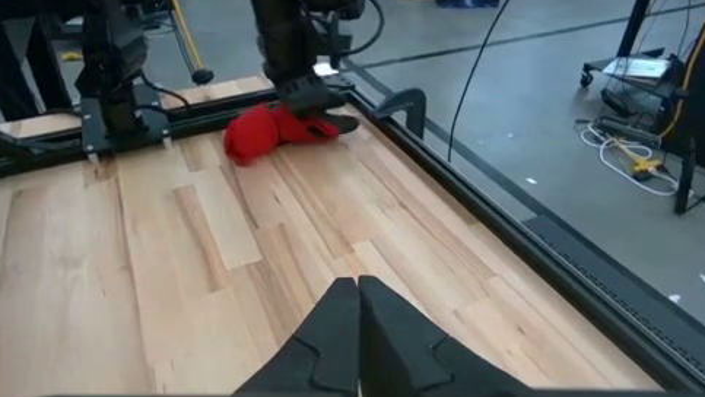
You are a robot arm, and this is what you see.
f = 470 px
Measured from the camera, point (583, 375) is 409 mm away.
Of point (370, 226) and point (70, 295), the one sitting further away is point (370, 226).
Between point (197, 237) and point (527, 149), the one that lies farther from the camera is point (527, 149).
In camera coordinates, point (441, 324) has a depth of 447 mm.
